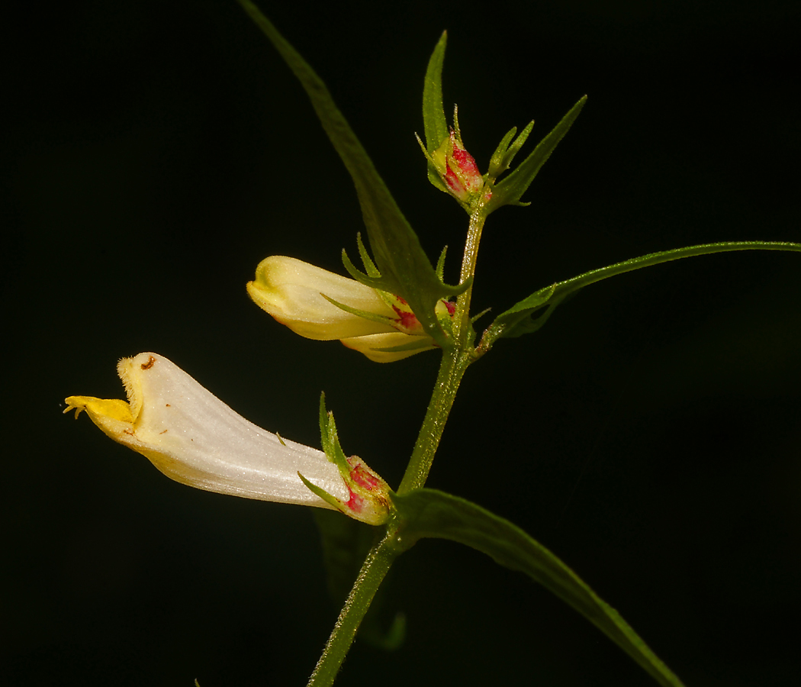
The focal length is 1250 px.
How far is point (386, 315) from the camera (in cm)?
5.8
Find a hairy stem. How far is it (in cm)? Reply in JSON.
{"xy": [355, 608], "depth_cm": 5.4}
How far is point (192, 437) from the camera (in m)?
0.059
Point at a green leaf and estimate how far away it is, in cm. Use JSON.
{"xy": [434, 107], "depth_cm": 5.8}
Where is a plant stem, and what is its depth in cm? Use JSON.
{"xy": [412, 475], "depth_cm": 5.4}
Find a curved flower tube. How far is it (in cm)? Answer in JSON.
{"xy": [223, 444], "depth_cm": 5.9}
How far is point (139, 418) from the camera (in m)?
0.058
